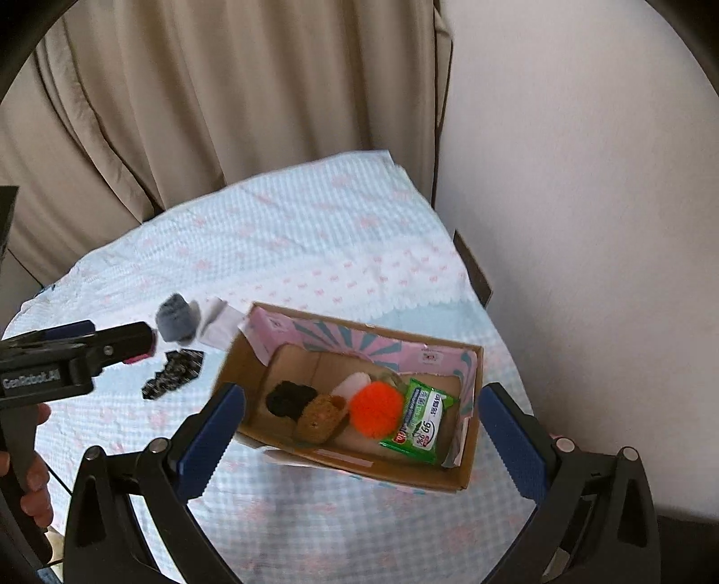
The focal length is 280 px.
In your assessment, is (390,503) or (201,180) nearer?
(390,503)

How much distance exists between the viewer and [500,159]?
1.546ft

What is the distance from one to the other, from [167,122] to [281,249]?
0.625 meters

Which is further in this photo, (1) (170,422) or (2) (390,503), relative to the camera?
(1) (170,422)

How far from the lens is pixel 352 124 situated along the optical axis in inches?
27.96

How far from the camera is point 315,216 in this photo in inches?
23.50

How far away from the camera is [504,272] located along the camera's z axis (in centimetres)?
57.6

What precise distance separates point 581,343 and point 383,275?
381mm

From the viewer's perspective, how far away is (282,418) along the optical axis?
0.364 m

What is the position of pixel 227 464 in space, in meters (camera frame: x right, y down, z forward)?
(-0.202, 0.246, 0.335)

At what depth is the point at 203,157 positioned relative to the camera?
2.379 ft

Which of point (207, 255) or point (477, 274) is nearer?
point (207, 255)

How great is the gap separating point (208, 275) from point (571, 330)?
0.728 m

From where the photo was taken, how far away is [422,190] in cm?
86.7

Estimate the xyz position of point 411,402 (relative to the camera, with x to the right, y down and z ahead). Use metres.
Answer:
(0.067, 0.125, 0.329)

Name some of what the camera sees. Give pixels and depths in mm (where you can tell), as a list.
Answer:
- plain wall [584, 202]: 288 mm
- orange pompom [375, 408]: 316 mm
- brown plush [320, 418]: 317 mm
- green wipes pack [420, 420]: 310 mm
- dark patterned cloth [173, 369]: 397 mm
- open cardboard box [404, 471]

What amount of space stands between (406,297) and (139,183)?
3.319ft

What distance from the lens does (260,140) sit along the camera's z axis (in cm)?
71.0
